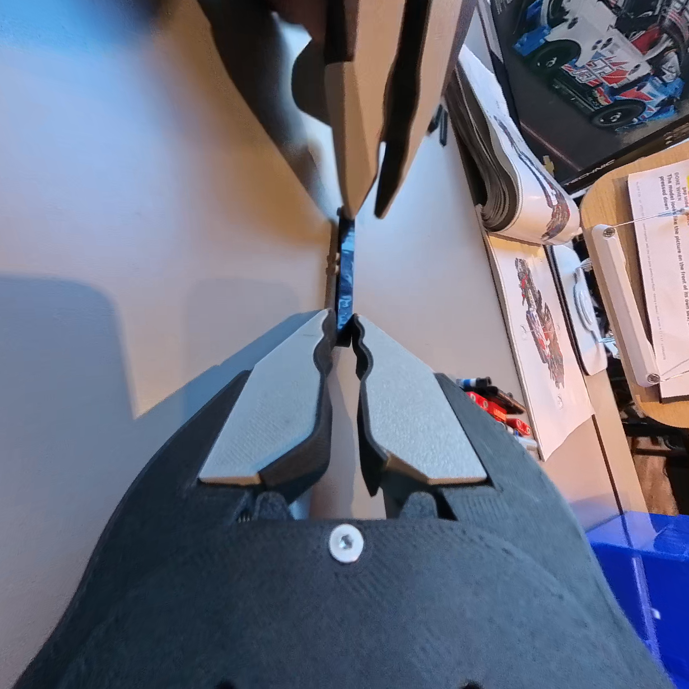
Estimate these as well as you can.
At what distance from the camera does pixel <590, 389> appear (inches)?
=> I'd estimate 17.5 in.
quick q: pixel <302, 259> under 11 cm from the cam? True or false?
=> false
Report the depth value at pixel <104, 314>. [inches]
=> Pixel <104, 314> sits about 3.9 in away.
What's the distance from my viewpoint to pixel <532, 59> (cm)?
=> Looks like 47.7 cm.
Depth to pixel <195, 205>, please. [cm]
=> Depth: 12.5 cm.
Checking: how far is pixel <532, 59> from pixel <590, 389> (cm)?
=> Estimated: 54.5 cm.
